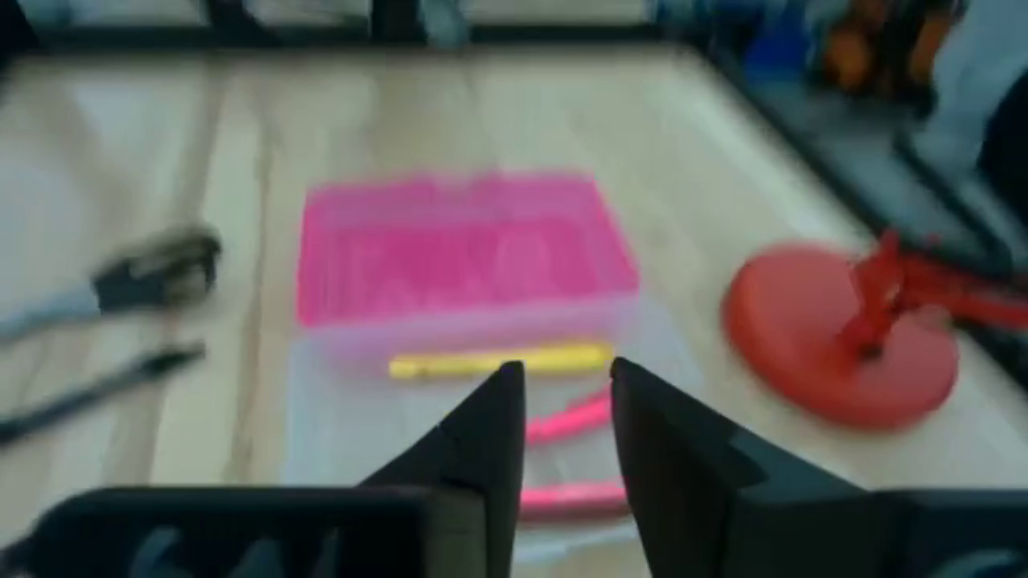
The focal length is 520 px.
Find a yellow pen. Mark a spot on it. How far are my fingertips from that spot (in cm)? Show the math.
Where the fingertips would meet: at (566, 380), depth ≈ 10.9 cm
Yellow pen: at (562, 358), depth ≈ 32.4 cm
Forward = object depth − fingertip depth = 32.4 − 10.9 = 21.5 cm
Right of the fingertips ≈ 1.9 cm
Down from the fingertips ≈ 2.3 cm
Total distance = √(forward² + right² + down²) = √(21.5² + 1.9² + 2.3²) = 21.7 cm
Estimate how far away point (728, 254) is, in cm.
41.0
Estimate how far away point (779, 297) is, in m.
0.35
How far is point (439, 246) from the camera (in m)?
0.38
